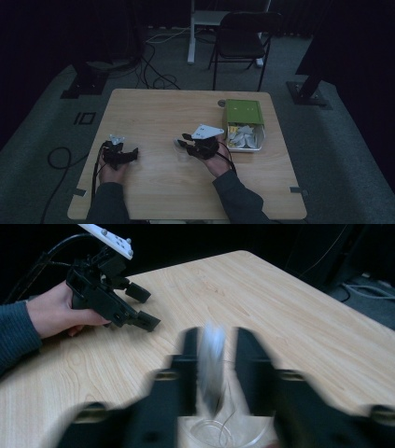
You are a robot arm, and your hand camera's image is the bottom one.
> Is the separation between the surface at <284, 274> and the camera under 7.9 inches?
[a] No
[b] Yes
[a] No
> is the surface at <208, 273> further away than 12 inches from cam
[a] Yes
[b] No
[a] Yes
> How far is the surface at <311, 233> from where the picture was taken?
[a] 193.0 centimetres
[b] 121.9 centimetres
[b] 121.9 centimetres
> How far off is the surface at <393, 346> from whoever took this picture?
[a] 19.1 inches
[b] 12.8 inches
[b] 12.8 inches
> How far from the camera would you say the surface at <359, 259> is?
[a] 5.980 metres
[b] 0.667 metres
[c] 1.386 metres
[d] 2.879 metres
[c] 1.386 metres
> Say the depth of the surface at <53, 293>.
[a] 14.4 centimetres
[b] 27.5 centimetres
[b] 27.5 centimetres
